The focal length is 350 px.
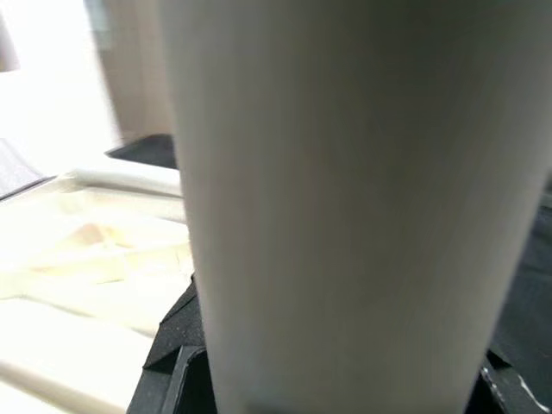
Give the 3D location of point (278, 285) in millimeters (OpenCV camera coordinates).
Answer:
(0, 11, 50)

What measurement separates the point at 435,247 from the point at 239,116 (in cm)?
3.0

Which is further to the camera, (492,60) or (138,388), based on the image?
(138,388)

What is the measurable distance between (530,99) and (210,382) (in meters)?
0.064

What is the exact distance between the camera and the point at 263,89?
1.55 inches

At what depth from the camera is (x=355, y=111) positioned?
0.039 metres

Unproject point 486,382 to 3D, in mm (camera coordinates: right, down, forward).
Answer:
(37, 31, 62)

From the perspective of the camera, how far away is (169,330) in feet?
0.226

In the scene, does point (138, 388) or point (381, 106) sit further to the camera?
point (138, 388)

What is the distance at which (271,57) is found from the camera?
38 millimetres

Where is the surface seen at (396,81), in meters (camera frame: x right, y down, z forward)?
(0.013, -0.013, 0.037)

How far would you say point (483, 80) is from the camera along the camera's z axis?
3.8 cm

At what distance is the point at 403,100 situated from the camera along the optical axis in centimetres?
3.8

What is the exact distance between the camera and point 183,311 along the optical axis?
7.4 cm

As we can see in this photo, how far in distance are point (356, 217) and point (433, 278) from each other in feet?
0.048

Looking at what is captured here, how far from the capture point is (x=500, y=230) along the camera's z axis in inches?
1.85

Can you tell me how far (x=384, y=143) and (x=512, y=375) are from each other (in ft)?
0.175

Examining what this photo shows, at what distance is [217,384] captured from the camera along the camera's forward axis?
6.0 cm

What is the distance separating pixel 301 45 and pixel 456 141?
0.021 meters
